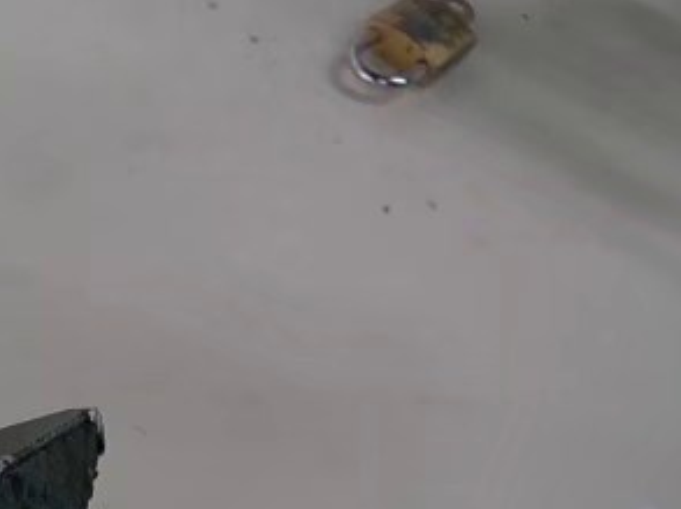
[request] How far off is the spot at pixel <356, 235> from whoever took this picture (mm)?
[reply] 205 mm
[request] What's the camera depth reading for the spot at pixel <631, 145> (mm)?
[reply] 257 mm
[request] Checking: how far is the spot at pixel <228, 280> from my camera right now (mm)?
[reply] 185 mm
[request] camera to the spot at pixel <631, 238> distance pls
[mm]
[reply] 232 mm
[request] Compute the depth of the spot at pixel <486, 45> in camera coordinates. [mm]
[reply] 267 mm
[request] How far is the spot at pixel <291, 96> from me, looking through this camera (mm)?
[reply] 229 mm
[request] what is distance of the spot at pixel <17, 140> to the camera
[mm]
[reply] 193 mm
